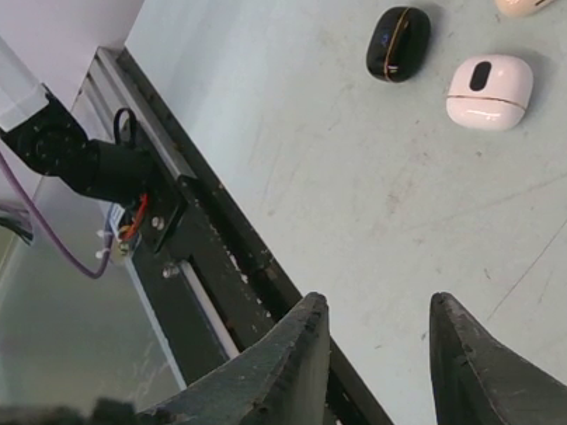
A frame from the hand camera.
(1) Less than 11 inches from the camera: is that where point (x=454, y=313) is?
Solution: Yes.
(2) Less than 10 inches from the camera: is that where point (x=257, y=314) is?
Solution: No.
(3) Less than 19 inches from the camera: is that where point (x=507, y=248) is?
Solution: Yes.
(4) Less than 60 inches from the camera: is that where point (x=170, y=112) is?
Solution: Yes.
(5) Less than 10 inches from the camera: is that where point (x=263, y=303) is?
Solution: No.
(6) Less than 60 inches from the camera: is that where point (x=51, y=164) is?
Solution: Yes.
